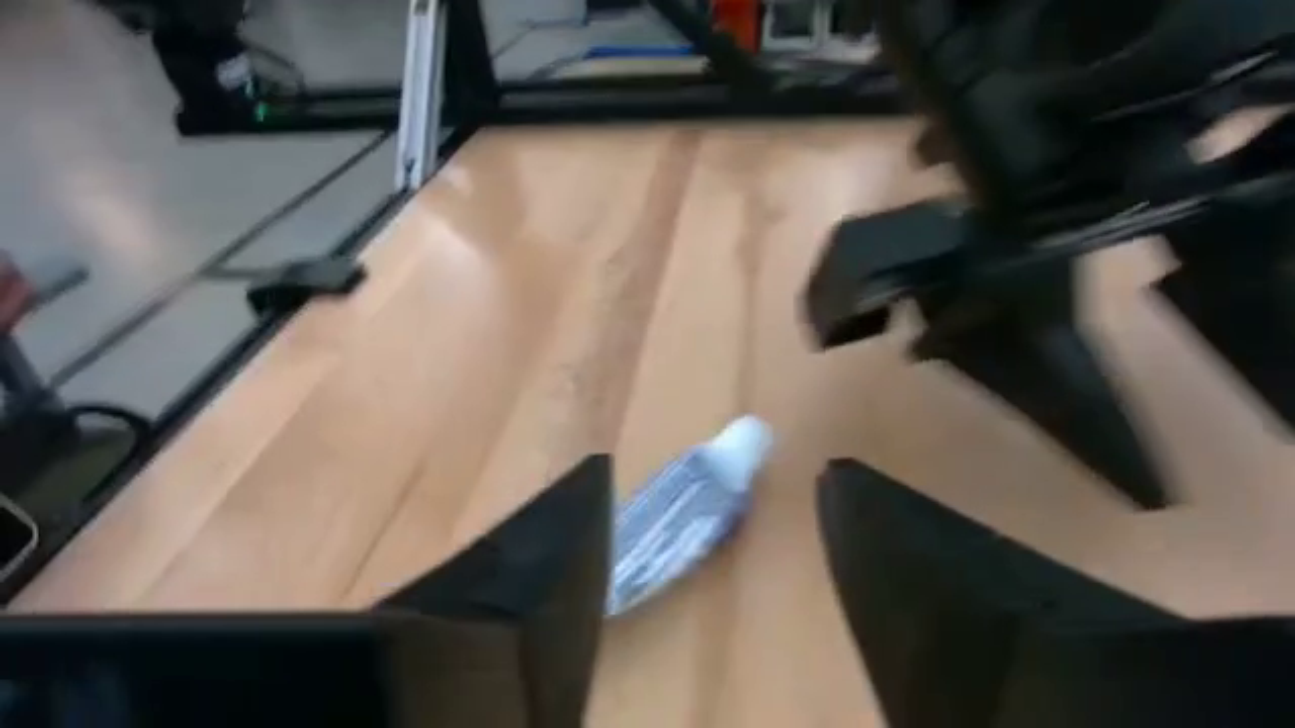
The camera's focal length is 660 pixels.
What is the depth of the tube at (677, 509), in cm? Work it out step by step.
True span ≈ 2.8 cm
Edge pixels: (650, 480), (714, 548)
Span in pixels = sqrt((714 - 650)^2 + (548 - 480)^2) = 93 px
Depth = focal length * true span / span in pixels = 660 * 2.8 / 93 = 19.9 cm
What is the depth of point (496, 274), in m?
0.359
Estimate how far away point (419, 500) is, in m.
0.234
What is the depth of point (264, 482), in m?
0.248
